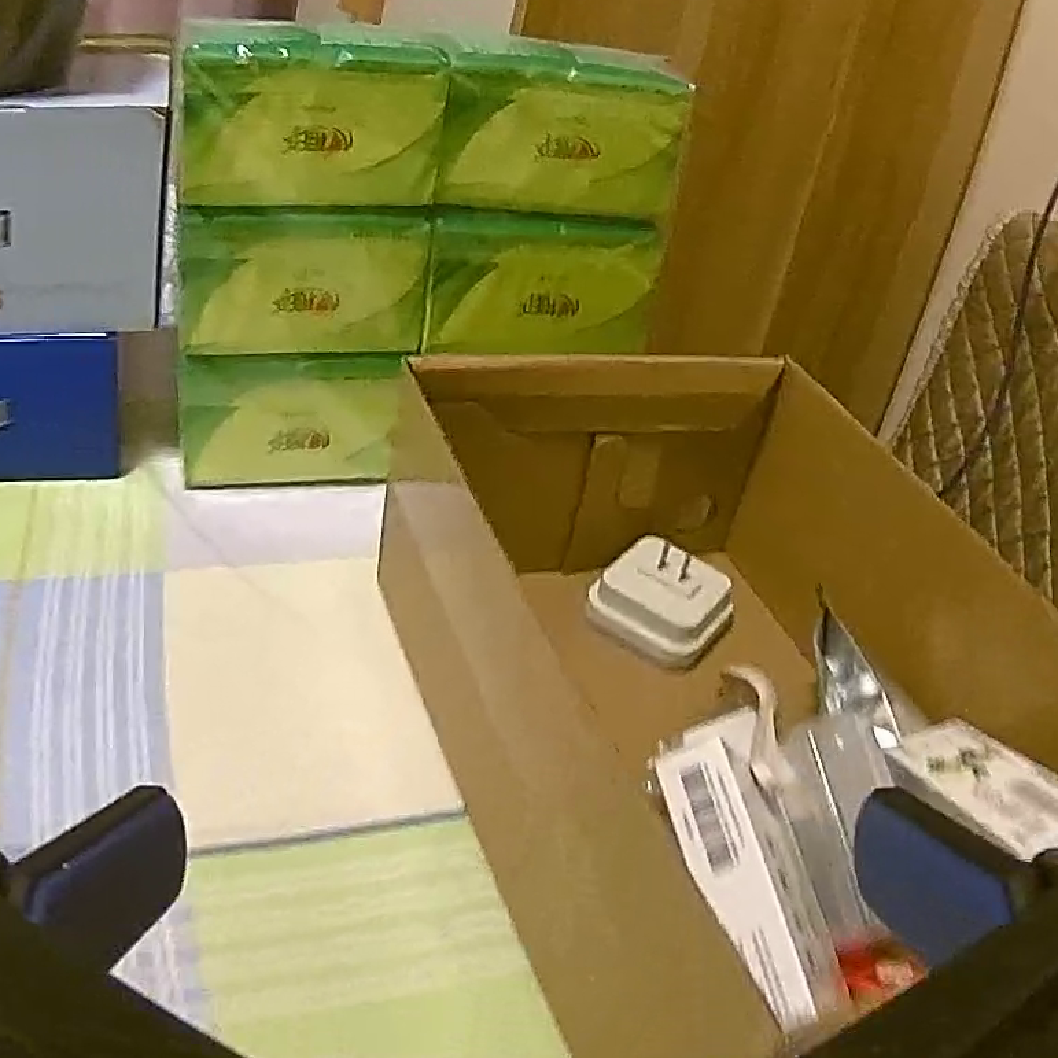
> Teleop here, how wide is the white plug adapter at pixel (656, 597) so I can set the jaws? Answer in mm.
The physical width of the white plug adapter at pixel (656, 597) comes out to 65 millimeters.
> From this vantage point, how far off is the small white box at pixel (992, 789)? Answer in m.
From where the picture was taken, the small white box at pixel (992, 789) is about 0.318 meters away.
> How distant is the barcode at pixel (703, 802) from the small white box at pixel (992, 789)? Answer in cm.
The Euclidean distance from the small white box at pixel (992, 789) to the barcode at pixel (703, 802) measures 10.2 centimeters.
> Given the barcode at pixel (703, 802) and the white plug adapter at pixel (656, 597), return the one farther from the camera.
In this photo, of the barcode at pixel (703, 802) and the white plug adapter at pixel (656, 597), the more distant one is the white plug adapter.
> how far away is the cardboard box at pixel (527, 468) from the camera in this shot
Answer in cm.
The distance from the camera to the cardboard box at pixel (527, 468) is 50.0 centimeters.
